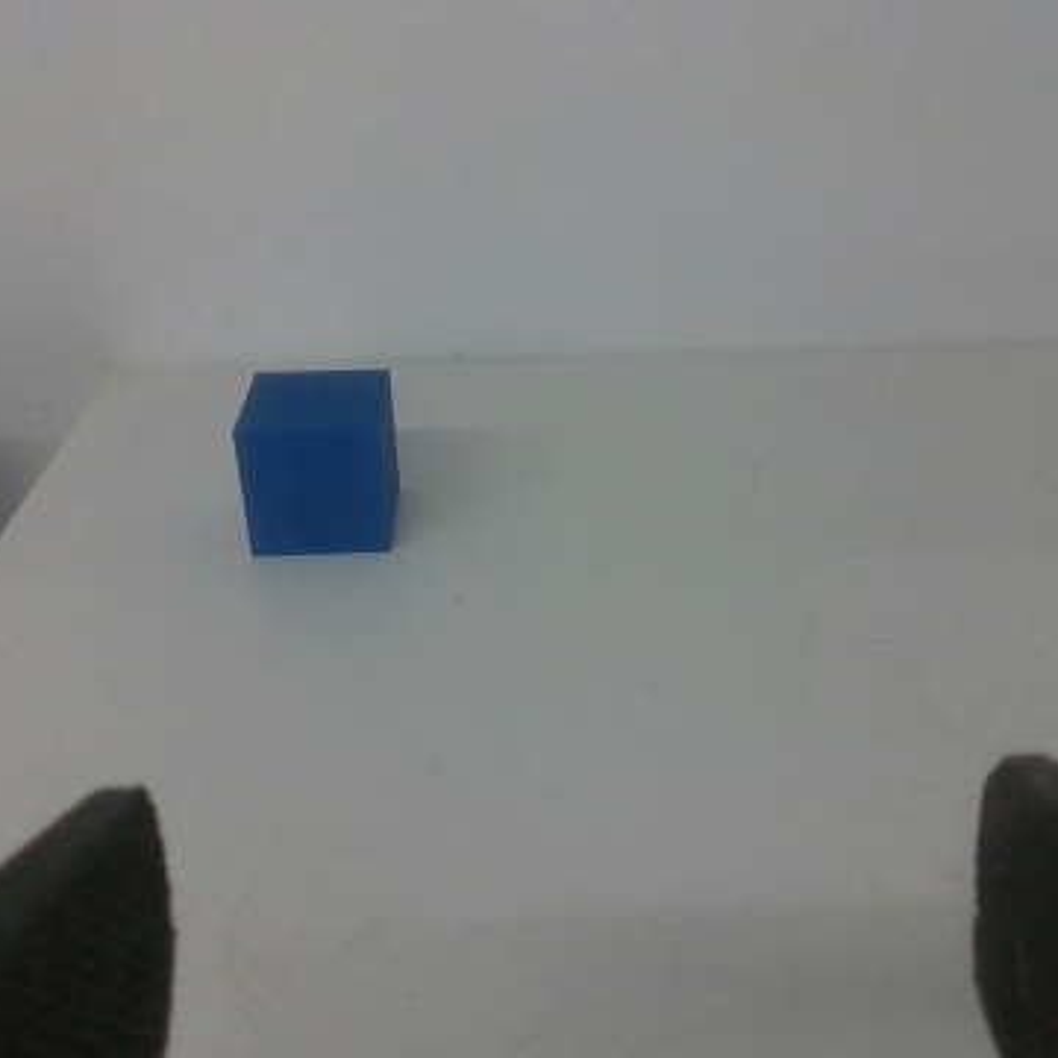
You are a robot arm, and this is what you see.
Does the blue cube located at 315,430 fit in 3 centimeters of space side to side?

No

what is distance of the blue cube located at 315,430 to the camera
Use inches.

18.3 inches

